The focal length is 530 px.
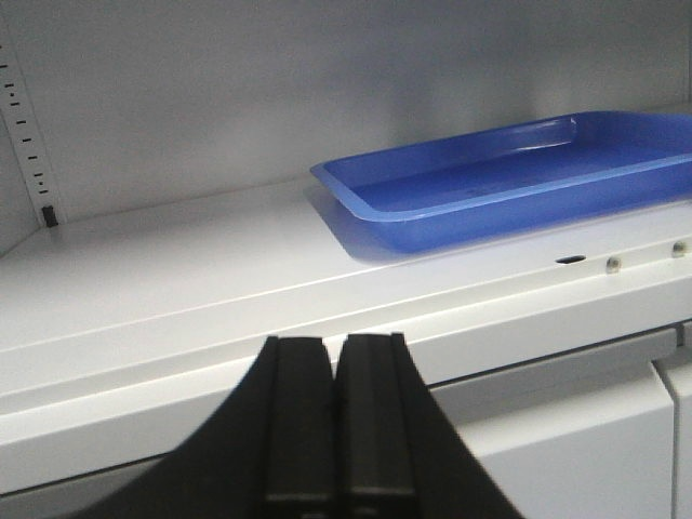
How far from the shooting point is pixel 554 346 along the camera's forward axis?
0.272m

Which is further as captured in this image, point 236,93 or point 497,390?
point 236,93

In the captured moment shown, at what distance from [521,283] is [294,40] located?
1.492 feet

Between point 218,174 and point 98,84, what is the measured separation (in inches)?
6.41

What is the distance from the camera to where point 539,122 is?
58.8 centimetres

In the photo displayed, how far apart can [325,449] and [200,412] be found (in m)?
0.184

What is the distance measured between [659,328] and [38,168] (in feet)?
2.026

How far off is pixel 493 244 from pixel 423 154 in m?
0.245

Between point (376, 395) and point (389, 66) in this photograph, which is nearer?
point (376, 395)

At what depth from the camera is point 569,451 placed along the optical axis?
0.288m

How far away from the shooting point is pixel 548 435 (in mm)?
285

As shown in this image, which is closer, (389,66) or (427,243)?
(427,243)

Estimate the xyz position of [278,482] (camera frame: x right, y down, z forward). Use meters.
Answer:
(-0.008, 0.033, 0.072)

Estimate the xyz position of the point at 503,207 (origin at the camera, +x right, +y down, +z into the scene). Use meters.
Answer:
(0.103, -0.018, 0.328)

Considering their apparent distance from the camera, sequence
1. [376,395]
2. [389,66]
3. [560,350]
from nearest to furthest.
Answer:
[376,395], [560,350], [389,66]

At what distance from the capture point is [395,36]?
0.652 m

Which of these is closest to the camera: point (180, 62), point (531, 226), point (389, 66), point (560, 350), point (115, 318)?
point (560, 350)

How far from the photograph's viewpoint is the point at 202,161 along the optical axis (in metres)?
0.645

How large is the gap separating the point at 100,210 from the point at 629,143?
581 mm

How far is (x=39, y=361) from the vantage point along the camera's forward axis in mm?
283

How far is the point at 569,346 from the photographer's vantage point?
0.898 ft

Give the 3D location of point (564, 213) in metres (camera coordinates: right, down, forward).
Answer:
(0.149, -0.015, 0.348)

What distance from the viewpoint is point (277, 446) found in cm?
7.9
